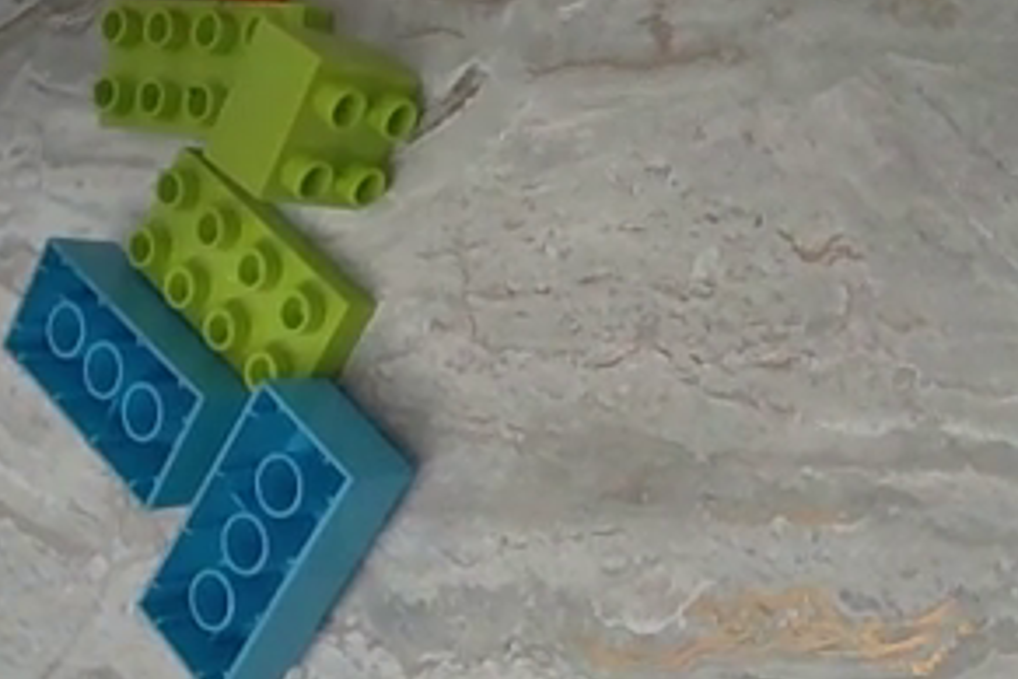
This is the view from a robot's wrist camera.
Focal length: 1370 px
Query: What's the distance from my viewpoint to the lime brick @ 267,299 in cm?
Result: ~29.8 cm
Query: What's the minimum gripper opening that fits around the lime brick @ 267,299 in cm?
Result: ~3.1 cm
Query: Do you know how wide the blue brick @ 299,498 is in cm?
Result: ~3.7 cm
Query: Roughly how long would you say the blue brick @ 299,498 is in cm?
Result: ~6.8 cm
